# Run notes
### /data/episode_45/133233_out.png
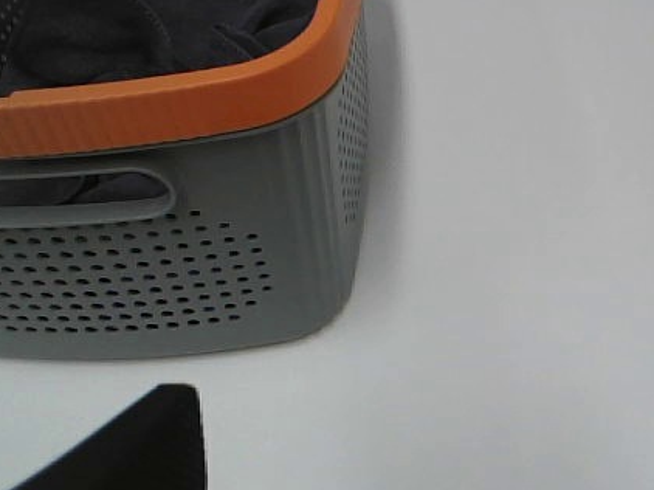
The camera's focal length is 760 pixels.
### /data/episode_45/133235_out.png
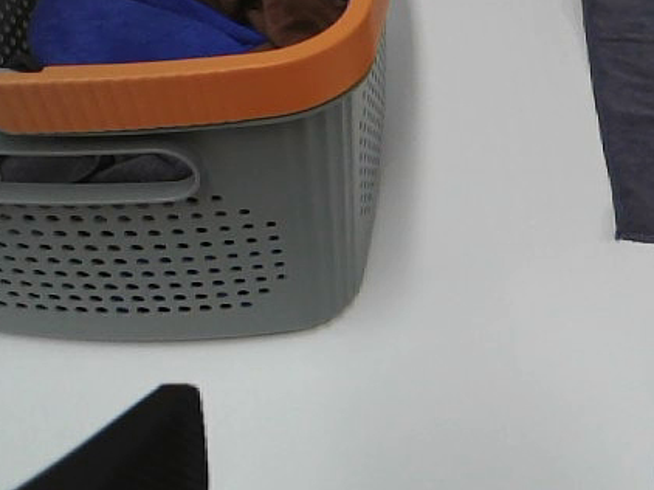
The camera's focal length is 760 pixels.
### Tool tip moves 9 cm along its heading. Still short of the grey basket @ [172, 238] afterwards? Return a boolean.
true

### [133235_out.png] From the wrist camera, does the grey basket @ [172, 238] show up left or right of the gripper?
Measured against the claw, the grey basket @ [172, 238] lies left.

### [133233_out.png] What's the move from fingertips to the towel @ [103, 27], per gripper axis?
The three-part move needed to put the fingertips on the towel @ [103, 27] is 18.2 cm left, 2.7 cm up and 35.3 cm forward.

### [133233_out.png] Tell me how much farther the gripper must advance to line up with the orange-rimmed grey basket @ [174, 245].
The approach depth from the fingertips to the orange-rimmed grey basket @ [174, 245] is about 22.2 cm.

